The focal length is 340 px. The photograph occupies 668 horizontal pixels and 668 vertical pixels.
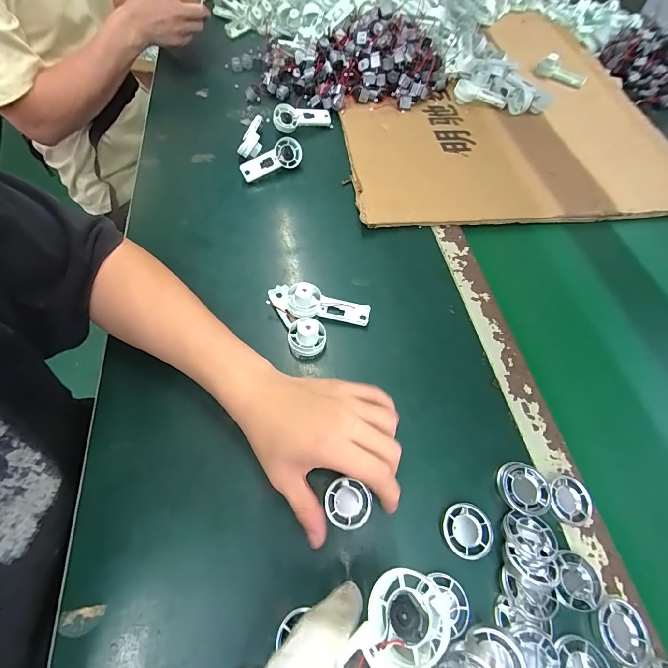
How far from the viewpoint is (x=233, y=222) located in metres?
0.452

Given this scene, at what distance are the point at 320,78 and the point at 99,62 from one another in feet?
1.228

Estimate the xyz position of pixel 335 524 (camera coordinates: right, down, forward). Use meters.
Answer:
(0.001, 0.152, 0.276)

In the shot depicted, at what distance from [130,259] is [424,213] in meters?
0.366

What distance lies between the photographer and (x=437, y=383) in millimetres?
356

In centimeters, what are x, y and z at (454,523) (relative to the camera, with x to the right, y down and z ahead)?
(9.8, 15.5, 28.2)

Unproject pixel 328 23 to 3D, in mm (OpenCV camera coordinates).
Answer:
(-9, -574, 637)

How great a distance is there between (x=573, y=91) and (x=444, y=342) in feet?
2.081

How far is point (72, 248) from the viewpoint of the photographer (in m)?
0.294

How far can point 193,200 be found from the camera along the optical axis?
48.3cm

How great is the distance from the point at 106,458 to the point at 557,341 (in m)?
0.570

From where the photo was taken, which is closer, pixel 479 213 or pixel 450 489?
pixel 450 489

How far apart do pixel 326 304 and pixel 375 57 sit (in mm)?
467

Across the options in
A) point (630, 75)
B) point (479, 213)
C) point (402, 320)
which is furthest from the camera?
point (630, 75)

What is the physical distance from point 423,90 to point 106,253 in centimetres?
58.0

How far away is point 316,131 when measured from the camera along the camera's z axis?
1.922 feet

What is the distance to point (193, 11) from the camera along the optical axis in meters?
0.569

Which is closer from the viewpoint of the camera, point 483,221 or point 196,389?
point 196,389

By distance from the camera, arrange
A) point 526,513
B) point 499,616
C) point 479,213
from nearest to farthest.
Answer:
point 499,616 < point 526,513 < point 479,213

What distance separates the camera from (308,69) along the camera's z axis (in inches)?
24.39

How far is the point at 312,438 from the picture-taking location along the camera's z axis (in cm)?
25.9

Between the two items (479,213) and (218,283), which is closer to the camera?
(218,283)

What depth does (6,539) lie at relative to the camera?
277mm
